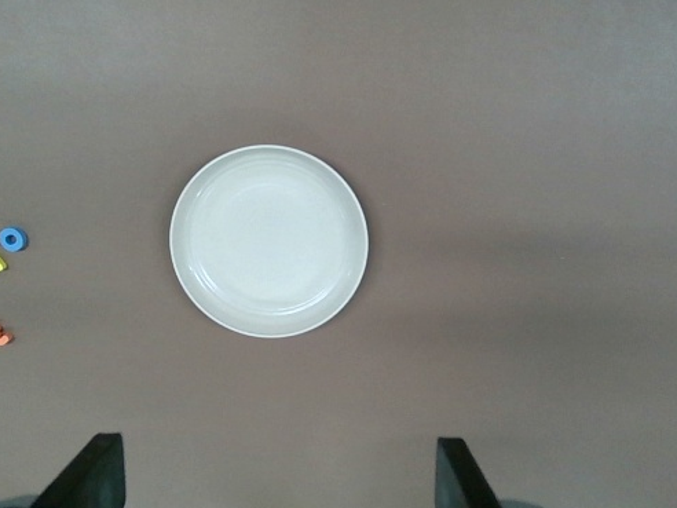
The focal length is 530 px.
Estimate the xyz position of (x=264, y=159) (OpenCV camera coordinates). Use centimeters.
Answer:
(-7.3, -9.3, 52.2)

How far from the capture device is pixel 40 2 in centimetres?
49.1

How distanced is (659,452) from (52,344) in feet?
2.338

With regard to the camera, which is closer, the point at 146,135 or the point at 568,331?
the point at 146,135

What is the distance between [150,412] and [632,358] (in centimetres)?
55.0

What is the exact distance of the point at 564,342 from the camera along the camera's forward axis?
0.595 m

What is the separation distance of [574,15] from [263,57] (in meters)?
0.298

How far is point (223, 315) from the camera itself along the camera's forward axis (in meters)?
0.558

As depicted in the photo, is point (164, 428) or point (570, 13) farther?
point (164, 428)

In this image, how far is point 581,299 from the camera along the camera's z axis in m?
0.583

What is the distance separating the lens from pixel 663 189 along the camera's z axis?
55.4cm

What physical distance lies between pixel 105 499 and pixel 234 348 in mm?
459

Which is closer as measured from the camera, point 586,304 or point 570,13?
point 570,13

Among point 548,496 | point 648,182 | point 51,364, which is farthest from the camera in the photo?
point 548,496

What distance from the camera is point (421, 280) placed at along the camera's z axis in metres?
0.572

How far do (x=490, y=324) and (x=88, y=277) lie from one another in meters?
0.439

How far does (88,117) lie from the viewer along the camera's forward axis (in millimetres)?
519

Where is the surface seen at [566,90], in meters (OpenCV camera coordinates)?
(0.222, -0.160, 0.526)

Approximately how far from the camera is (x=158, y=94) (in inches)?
20.29

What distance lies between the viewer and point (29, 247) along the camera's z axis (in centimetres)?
55.1

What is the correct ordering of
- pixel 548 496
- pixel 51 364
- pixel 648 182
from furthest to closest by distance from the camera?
pixel 548 496, pixel 51 364, pixel 648 182

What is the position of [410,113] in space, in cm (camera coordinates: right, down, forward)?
(7.1, -13.8, 52.8)

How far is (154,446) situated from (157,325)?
155 millimetres
